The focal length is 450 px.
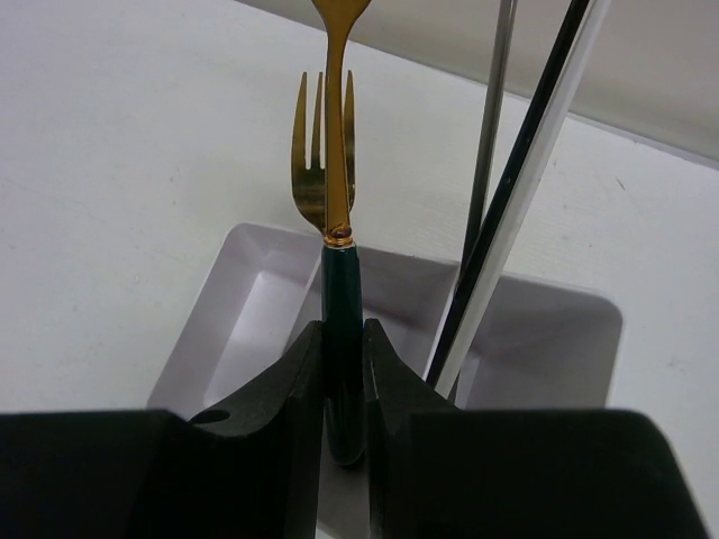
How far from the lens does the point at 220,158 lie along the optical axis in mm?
286

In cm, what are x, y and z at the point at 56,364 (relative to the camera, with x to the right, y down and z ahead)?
(-17.3, 5.2, 24.9)

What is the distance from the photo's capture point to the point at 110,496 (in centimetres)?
3.0

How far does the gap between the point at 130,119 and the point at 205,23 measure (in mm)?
89

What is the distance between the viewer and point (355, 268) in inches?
4.99

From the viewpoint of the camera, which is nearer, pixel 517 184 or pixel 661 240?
pixel 517 184

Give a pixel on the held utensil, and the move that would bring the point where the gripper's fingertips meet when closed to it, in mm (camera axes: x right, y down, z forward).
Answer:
(342, 281), offset (0, -17, -25)

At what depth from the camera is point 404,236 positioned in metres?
0.276

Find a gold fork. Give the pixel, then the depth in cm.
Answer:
[308,189], 15.8 cm

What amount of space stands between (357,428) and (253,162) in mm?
203

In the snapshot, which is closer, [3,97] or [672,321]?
[672,321]

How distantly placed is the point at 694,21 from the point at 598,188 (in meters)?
0.098

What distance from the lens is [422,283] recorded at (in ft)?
0.594

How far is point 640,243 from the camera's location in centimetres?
28.0

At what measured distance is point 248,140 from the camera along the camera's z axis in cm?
29.0

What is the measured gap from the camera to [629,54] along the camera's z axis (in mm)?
264

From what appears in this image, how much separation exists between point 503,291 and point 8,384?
10.61 inches

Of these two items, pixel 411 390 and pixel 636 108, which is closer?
pixel 411 390

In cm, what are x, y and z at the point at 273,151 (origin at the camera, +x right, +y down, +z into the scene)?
(-5.7, -7.9, 28.8)
